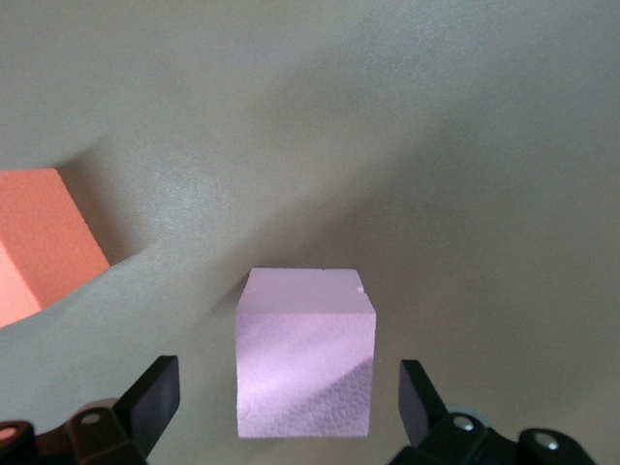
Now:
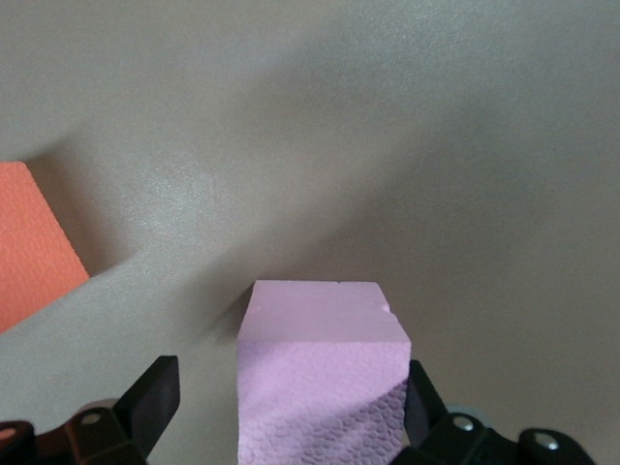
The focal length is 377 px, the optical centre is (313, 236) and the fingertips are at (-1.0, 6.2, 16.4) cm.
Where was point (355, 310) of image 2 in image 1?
[333, 290]
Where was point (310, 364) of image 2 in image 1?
[294, 331]
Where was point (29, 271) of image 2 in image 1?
[63, 259]
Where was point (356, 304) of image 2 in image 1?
[335, 286]
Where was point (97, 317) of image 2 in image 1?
[116, 300]
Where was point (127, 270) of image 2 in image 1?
[142, 260]
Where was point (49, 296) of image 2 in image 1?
[79, 281]
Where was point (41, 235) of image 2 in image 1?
[71, 230]
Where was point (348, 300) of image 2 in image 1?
[329, 283]
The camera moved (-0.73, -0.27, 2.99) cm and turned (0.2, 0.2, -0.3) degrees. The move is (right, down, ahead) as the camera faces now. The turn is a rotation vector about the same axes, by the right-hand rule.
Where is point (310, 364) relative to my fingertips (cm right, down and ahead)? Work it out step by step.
In image 1: (294, 331)
Lens distortion: small
Without the rotation = (294, 331) rotated by (-0.2, -0.2, 0.3) degrees = (292, 332)
Disparity in y = 332 - 364 = -32 px
Pixels from centre = 332 - 236 = 96 px
Depth = (focal length * move down - pixels from centre * move ahead) / disparity = (377 * (-0.27) - 96 * 2.99) / (-32) = (-101.79 - 287.04) / (-32) = -388.83 / (-32) = 12.2 cm
Right of the camera = (x - centre x) * depth / focal length = (310 - 313) * 12.2 / 377 = -0.1 cm
Down from the camera = (y - centre y) * depth / focal length = (364 - 236) * 12.2 / 377 = 4.1 cm
Offset = (right, down, depth) - fingertips = (-0.1, 4.1, 12.2) - (-1.0, 6.2, 16.4) = (0.9, -2.1, -4.2) cm
Would closing now pinch that exact spot? no
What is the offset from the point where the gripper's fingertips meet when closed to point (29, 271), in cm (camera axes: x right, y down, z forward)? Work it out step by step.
In image 1: (63, 259)
Lens distortion: small
Without the rotation = (63, 259) rotated by (-0.2, -0.2, 0.3) degrees = (61, 259)
Disparity in x = 61 - 29 = 32 px
Pixels from centre = 61 - 313 = -252 px
Depth = (focal length * move right - pixels from centre * move ahead) / disparity = (377 * (-0.73) - (-252) * 2.99) / 32 = (-275.21 - (-753.48)) / 32 = 478.27 / 32 = 14.9 cm
Right of the camera ~ -11.4 cm
Down from the camera ~ 1.4 cm
Offset = (right, down, depth) - fingertips = (-11.4, 1.4, 14.9) - (-1.0, 6.2, 16.4) = (-10.4, -4.8, -1.5) cm
Would closing now pinch that exact spot? no
